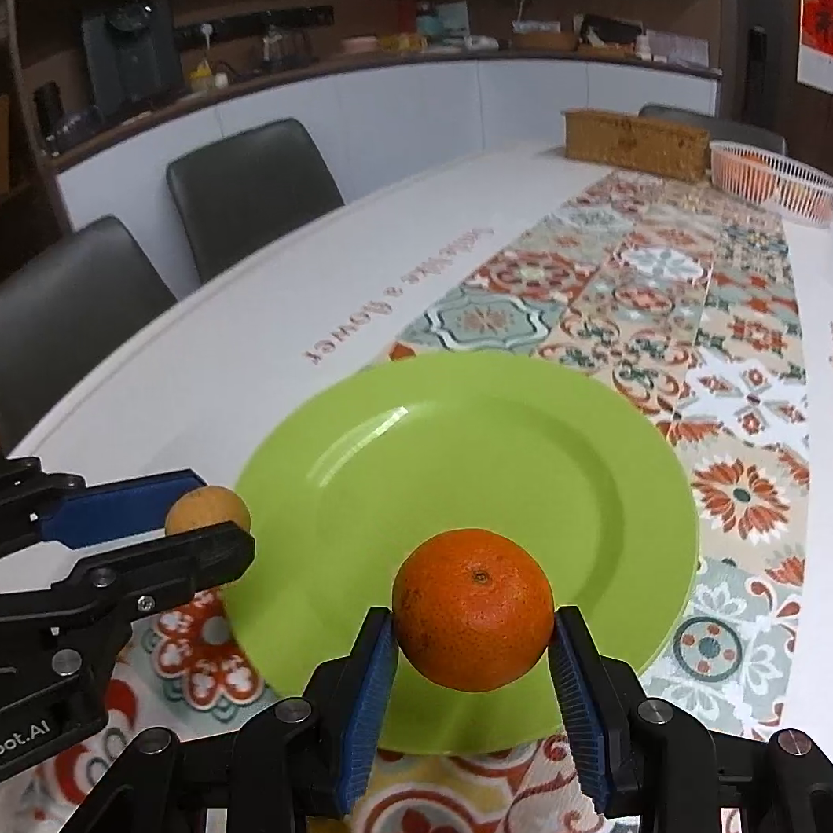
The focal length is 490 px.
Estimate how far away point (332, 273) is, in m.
0.43
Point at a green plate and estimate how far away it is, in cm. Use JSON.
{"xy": [525, 449], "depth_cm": 25.0}
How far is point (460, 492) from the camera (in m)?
0.24
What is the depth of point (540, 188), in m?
0.59
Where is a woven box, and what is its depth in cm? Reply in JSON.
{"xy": [603, 137], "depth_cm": 66.4}
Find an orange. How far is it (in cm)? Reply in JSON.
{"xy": [472, 601], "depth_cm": 10.6}
